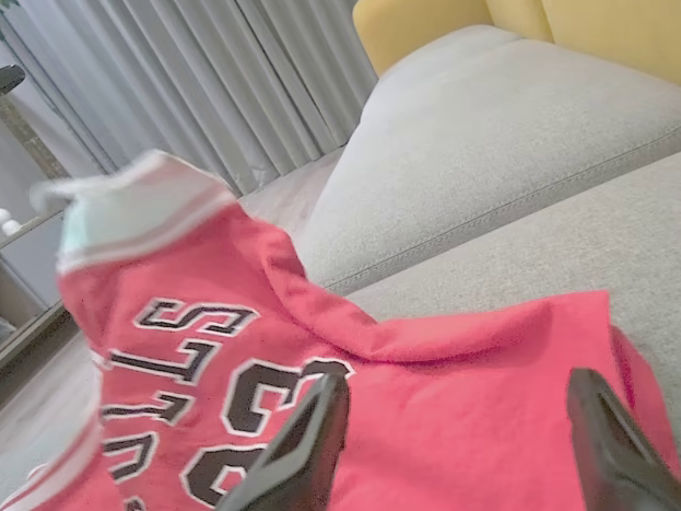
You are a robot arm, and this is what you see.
(1) Which object has the greater depth, the spot at [236, 125] or the red cloth near [429, 425]?
Solution: the spot at [236, 125]
(2) camera to the spot at [430, 116] distance pls
Solution: 3.3 ft
(3) Please compare the spot at [60, 122] and the spot at [314, 177] and say which is nearer to the camera.
Solution: the spot at [314, 177]
(4) The spot at [276, 193] is how far from the camera?
Solution: 11.4 ft
(5) The spot at [596, 476]: more than 0.52 ft from the lens or not?
Solution: no
(6) Roughly how far is the spot at [596, 476] from the spot at [314, 177] in the actual scene?
Solution: 10.7 ft
(7) How far off is the red cloth near [429, 425] from the spot at [396, 86]?
Solution: 5.4 ft
